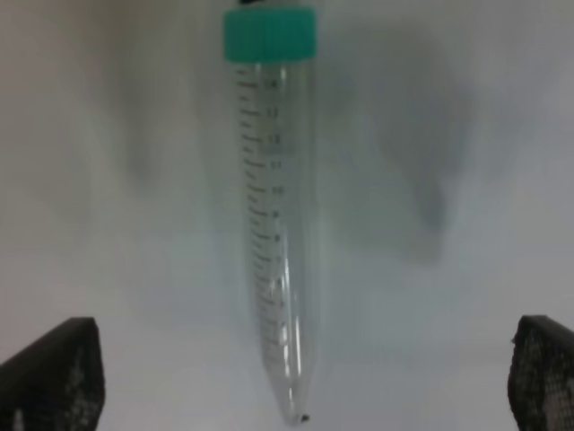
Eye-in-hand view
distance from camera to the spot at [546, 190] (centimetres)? 15.8 centimetres
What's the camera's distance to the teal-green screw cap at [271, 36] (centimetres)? 13.3 centimetres
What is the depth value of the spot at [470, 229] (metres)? 0.162 metres
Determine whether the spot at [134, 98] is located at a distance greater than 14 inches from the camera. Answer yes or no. No
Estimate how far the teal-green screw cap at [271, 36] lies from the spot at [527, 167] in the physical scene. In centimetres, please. 8.1 centimetres
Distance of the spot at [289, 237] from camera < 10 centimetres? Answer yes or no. No
